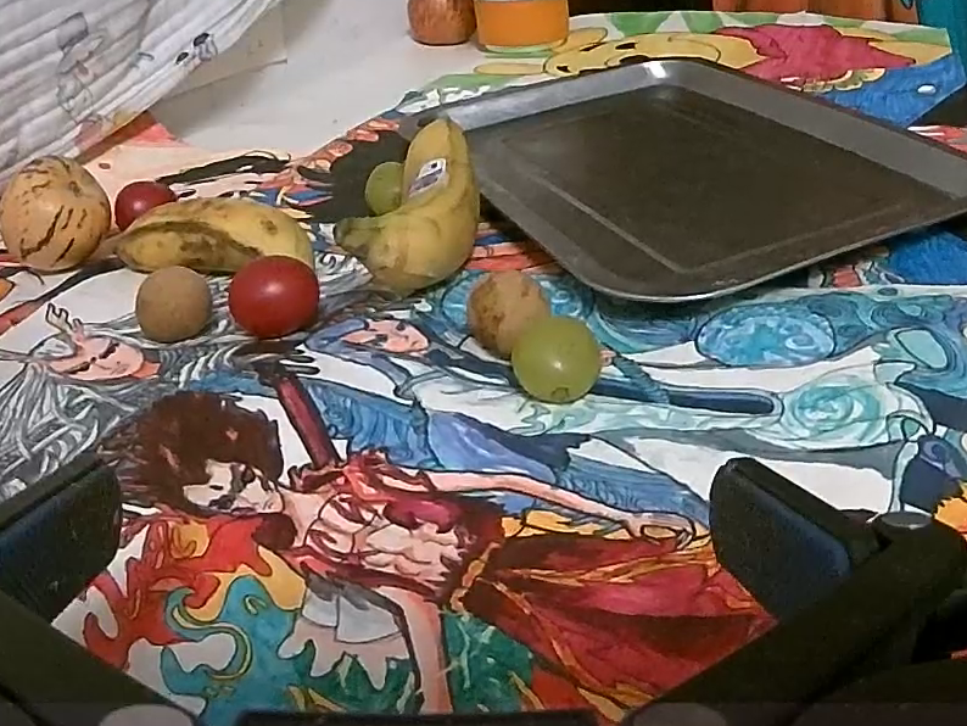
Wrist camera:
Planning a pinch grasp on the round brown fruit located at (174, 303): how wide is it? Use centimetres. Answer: 2.9 centimetres
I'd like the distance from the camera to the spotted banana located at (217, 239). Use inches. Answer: 14.0 inches
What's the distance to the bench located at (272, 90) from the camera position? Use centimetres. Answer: 69.2 centimetres
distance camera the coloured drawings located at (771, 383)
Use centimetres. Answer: 24.9 centimetres
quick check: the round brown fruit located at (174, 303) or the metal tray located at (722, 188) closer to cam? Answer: The round brown fruit
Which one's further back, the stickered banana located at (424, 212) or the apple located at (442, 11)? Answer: The apple
